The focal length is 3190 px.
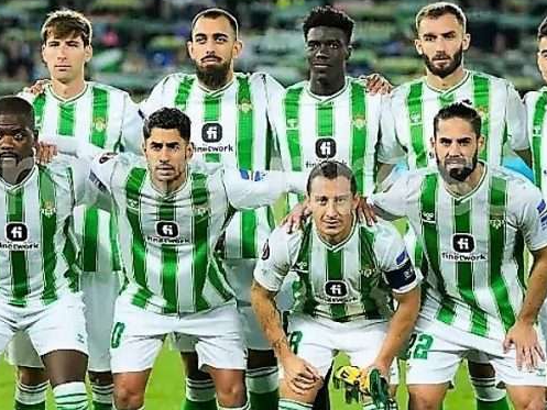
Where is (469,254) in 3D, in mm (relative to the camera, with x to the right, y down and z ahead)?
(703, 178, 11487)

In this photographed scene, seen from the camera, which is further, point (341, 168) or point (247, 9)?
point (247, 9)

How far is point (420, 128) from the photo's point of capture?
12312mm

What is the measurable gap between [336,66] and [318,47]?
11 cm

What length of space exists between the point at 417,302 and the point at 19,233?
1510mm

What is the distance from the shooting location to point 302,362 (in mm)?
11479

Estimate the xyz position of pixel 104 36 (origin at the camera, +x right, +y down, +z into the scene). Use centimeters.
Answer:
(-286, -284, 5387)

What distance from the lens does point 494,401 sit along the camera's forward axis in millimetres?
12166

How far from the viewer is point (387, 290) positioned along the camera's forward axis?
38.1ft

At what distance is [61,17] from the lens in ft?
41.7

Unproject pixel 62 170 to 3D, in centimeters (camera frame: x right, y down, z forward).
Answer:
(-79, -13, 1189)

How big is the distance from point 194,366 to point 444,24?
1.68 meters

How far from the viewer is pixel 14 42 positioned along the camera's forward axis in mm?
53121

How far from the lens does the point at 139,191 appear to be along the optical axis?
11.8m

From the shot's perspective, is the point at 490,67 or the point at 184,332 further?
the point at 490,67

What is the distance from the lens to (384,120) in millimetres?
12465

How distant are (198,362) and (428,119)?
4.21ft

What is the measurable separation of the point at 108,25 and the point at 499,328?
43078mm

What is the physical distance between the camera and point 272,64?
172 ft

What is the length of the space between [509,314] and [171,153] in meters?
1.35

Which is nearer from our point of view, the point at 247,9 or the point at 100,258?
the point at 100,258
